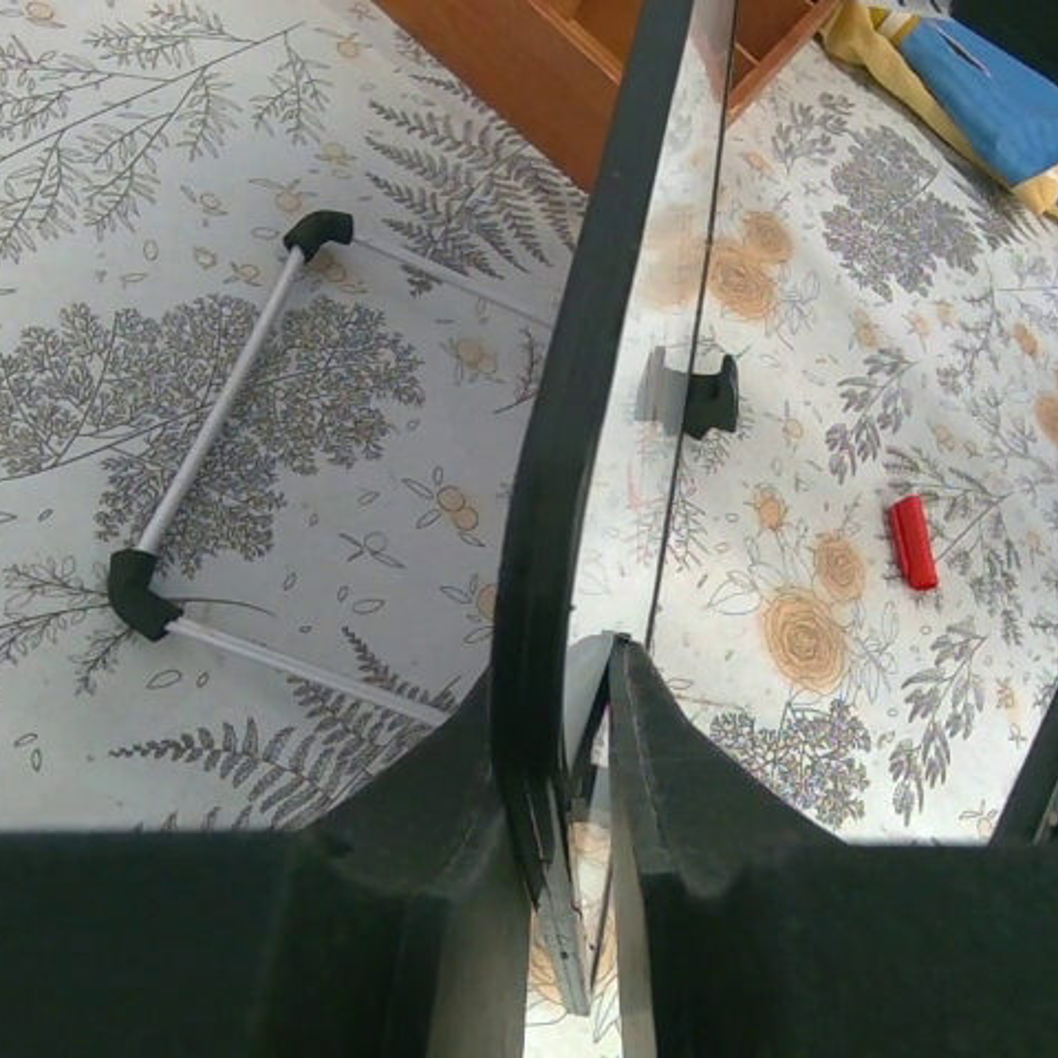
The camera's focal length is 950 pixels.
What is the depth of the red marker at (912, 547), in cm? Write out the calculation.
Real size ≈ 3.9 cm
Edge pixels: (902, 500), (921, 589)
Apparent size = √((921 − 902)² + (589 − 500)²) = 91 px
Distance = focal length × real size / apparent size = 950 × 3.9 / 91 = 40.7 cm
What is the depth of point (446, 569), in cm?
29.5
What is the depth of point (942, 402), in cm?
46.9
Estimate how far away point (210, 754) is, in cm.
24.0
